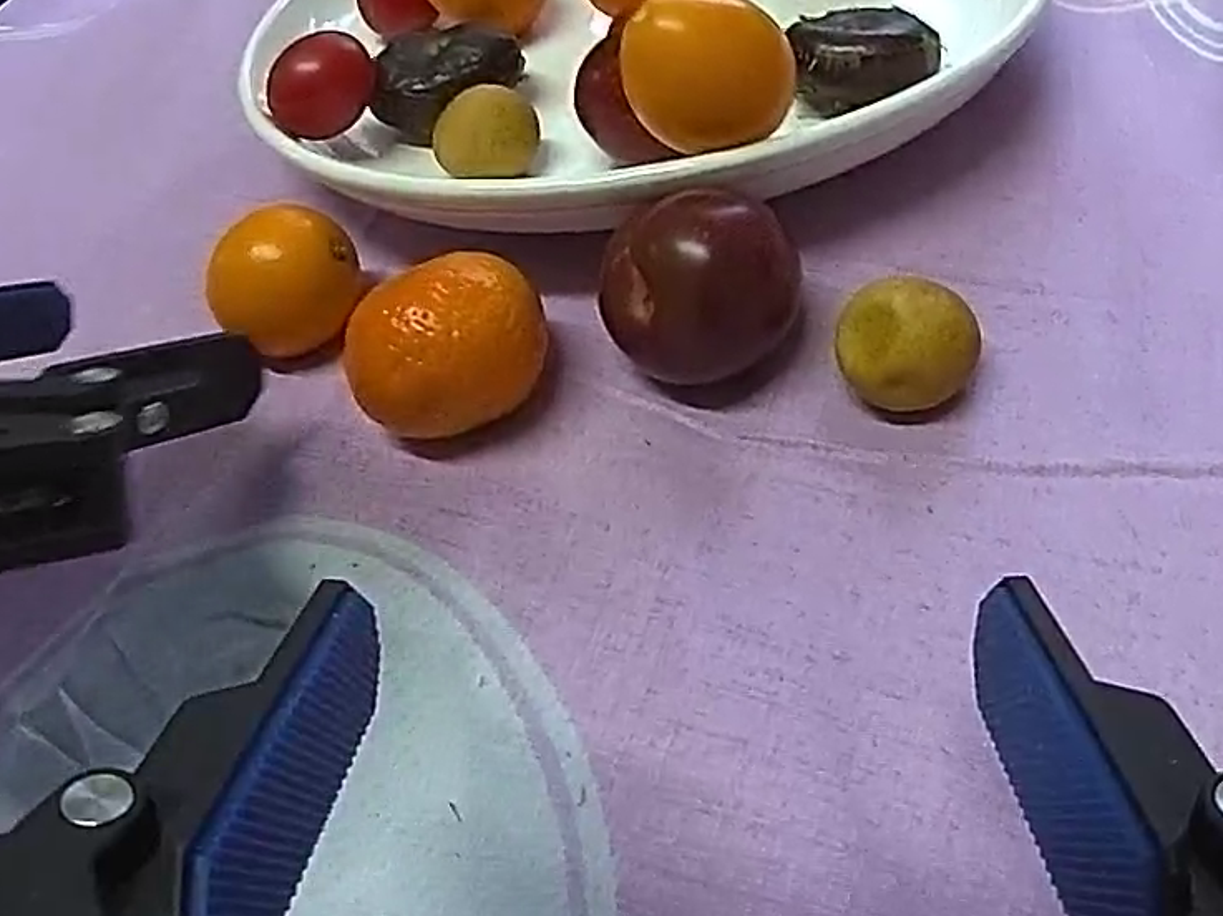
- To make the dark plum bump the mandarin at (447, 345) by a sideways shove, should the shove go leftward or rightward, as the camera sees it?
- leftward
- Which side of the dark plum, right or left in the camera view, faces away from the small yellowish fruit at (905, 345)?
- left
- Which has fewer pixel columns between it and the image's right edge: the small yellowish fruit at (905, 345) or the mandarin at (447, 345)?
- the small yellowish fruit
